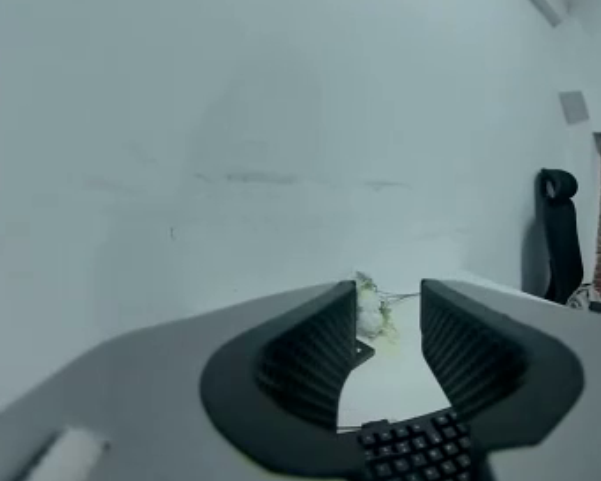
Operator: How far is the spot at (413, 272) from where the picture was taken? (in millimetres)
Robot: ~739 millimetres
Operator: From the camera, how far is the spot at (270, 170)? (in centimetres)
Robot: ~55.4 centimetres
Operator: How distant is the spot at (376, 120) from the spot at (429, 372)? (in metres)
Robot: ~0.552 metres
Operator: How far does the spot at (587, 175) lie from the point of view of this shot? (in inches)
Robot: ~36.3 inches
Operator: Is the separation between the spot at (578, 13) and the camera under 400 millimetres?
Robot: no
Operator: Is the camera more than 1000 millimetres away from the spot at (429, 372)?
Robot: no
